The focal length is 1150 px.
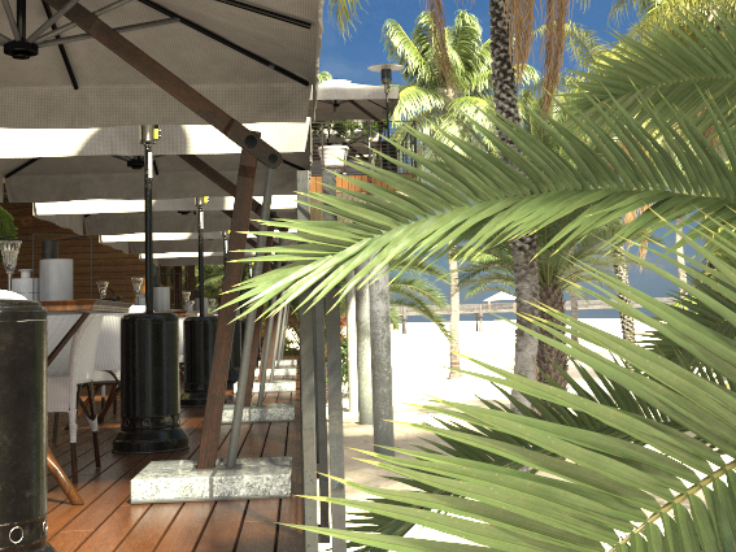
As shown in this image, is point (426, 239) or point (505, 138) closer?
point (426, 239)

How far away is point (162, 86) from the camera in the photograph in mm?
4673

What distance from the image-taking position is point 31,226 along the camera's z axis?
20.4 m

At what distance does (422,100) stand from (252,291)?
149ft

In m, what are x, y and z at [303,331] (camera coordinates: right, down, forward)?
(-0.15, 0.13, 2.66)

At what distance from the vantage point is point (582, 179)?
2.53 m

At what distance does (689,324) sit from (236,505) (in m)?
3.12

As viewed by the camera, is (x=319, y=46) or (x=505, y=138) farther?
(x=505, y=138)

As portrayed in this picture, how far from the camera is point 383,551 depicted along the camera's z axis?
319 centimetres

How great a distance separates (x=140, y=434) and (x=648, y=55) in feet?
11.7

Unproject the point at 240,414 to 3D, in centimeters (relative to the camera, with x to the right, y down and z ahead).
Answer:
(-50, 55, 464)

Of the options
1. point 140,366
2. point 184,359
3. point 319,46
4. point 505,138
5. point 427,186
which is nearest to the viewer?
point 427,186

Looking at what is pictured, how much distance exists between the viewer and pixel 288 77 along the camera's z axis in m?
5.80

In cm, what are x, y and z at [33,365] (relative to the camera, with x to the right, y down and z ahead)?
(-83, 22, 293)

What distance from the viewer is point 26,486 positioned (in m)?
2.90

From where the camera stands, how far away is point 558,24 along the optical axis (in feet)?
57.0

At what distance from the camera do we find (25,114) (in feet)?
19.1

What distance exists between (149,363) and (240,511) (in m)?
2.19

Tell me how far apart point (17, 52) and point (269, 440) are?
8.96 ft

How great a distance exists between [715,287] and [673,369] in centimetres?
16

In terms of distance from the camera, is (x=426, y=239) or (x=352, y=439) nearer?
(x=426, y=239)

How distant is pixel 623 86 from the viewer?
375 cm

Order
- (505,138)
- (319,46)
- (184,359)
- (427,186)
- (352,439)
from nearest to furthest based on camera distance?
1. (427,186)
2. (319,46)
3. (184,359)
4. (505,138)
5. (352,439)
